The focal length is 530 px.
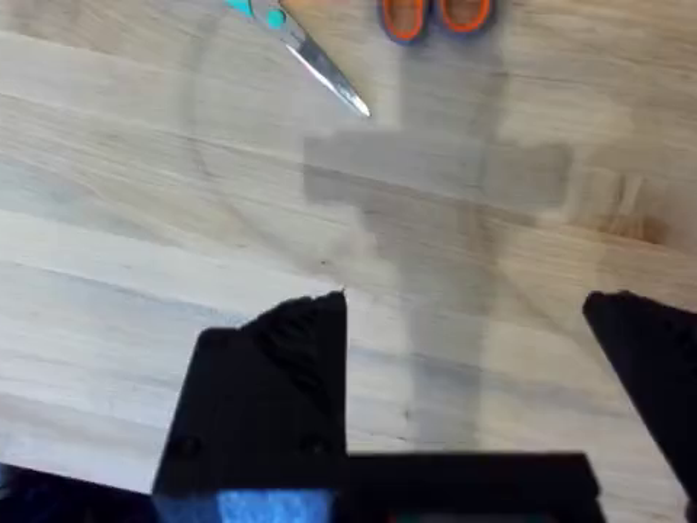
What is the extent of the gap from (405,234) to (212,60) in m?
0.19

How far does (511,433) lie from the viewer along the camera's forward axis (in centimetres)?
47.4

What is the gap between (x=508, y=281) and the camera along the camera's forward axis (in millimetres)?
424

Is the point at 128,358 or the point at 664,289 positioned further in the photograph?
the point at 128,358

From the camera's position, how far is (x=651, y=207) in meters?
0.40

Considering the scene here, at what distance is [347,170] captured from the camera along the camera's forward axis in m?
0.40

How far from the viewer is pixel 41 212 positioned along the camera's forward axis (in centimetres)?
43.2

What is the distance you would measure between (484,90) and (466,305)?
0.17m

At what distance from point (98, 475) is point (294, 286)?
29.5 centimetres

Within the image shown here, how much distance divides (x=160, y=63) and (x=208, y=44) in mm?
39

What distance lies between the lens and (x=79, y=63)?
389mm

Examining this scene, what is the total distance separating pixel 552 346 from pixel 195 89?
34.9 cm

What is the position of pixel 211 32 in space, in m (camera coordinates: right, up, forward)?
(-0.097, 0.162, 0.375)

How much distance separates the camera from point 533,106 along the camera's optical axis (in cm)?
37.8

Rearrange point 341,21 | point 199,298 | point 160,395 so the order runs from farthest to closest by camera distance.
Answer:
point 160,395
point 199,298
point 341,21

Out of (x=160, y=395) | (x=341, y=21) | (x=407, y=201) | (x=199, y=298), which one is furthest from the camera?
(x=160, y=395)

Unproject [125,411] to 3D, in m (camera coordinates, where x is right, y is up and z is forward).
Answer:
(-0.210, -0.142, 0.496)

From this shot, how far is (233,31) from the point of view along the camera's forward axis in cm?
37.4

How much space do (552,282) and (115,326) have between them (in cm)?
37.3

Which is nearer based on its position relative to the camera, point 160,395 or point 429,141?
point 429,141

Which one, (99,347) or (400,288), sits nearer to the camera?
(400,288)

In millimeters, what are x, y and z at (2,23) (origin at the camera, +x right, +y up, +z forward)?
(-251, 172, 383)

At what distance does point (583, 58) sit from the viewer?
0.36 meters
